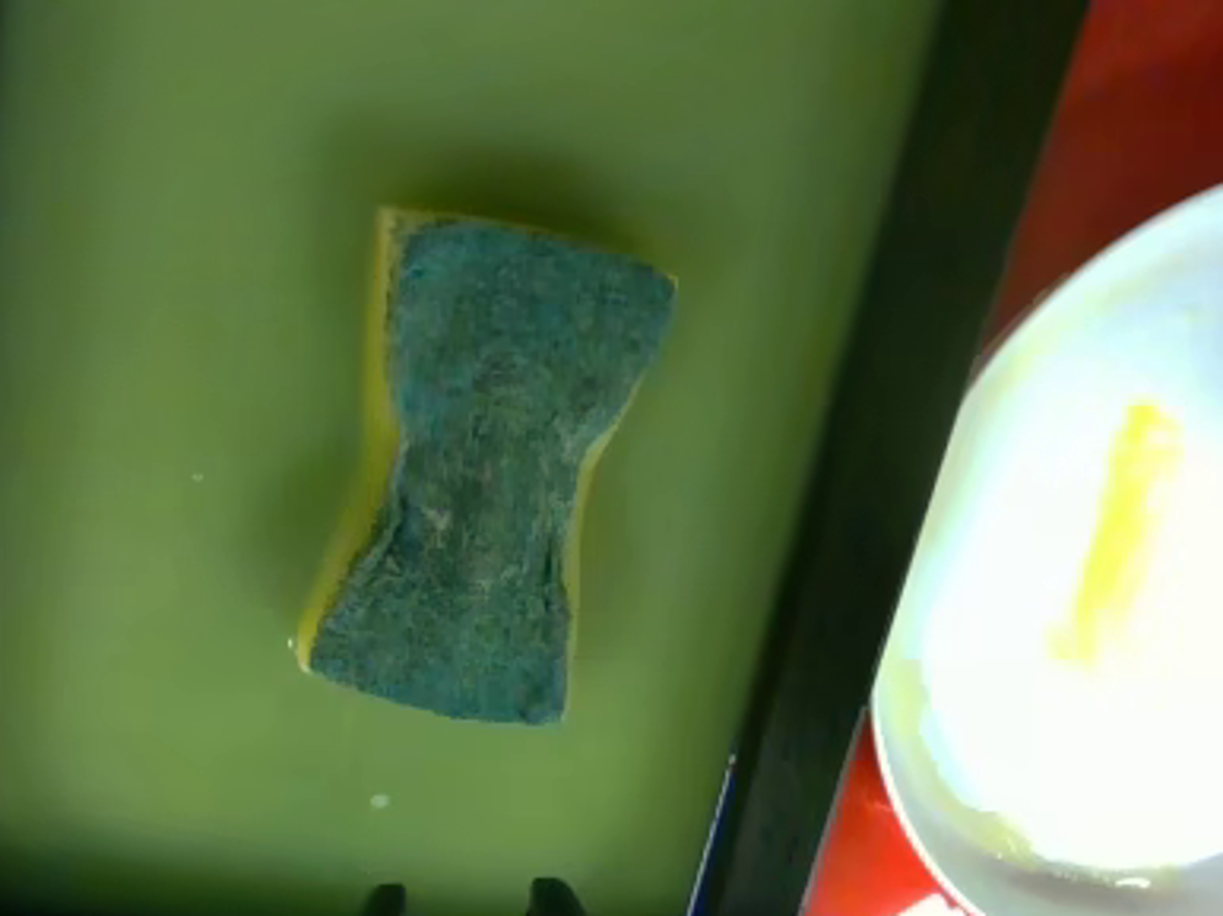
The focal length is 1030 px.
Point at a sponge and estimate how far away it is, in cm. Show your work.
Location: (521, 318)
Edge pixels: (436, 710), (532, 231)
Apparent span = sqrt((532 - 436)**2 + (710 - 231)**2) = 489 px
Physical span ~ 9.0 cm
Distance = focal length * physical span / apparent span = 1030 * 9.0 / 489 = 19.0 cm
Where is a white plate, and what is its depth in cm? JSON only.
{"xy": [1183, 702], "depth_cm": 24.7}
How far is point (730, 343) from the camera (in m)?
0.211
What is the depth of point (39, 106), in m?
0.187
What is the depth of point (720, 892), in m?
0.235
